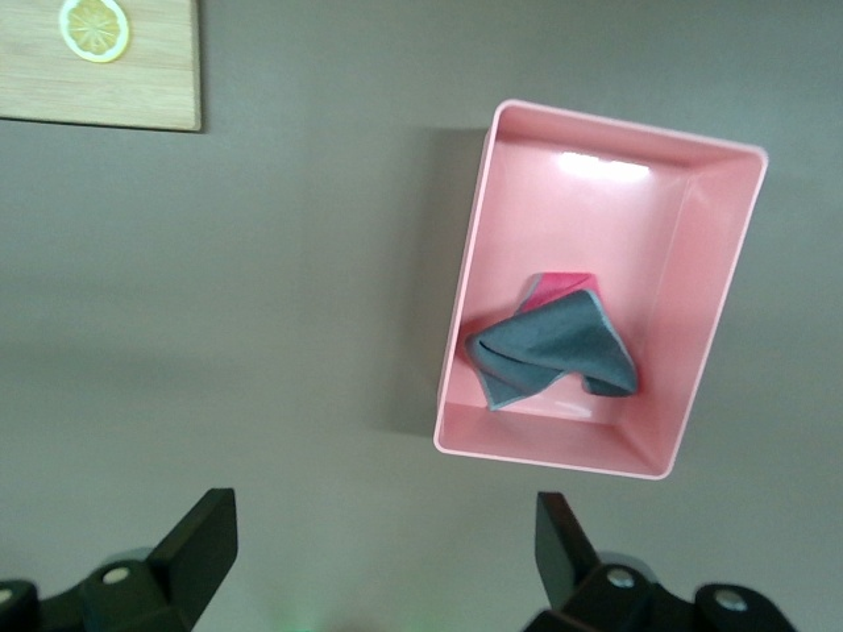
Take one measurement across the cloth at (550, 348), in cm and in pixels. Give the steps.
Physical size ≈ 15.2 cm
Edges: (480, 377), (610, 324)
Size in pixels = √((610 − 480)² + (377 − 324)²) = 140 px
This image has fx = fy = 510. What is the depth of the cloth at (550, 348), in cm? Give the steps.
Depth = focal length × physical size / size in pixels = 510 × 15.2 / 140 = 55.4 cm
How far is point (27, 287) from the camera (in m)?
0.531
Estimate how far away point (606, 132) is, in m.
0.455
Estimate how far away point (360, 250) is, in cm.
53.8
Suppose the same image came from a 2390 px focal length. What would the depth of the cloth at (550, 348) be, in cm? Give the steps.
Depth = focal length × physical size / size in pixels = 2390 × 15.2 / 140 = 259.5 cm
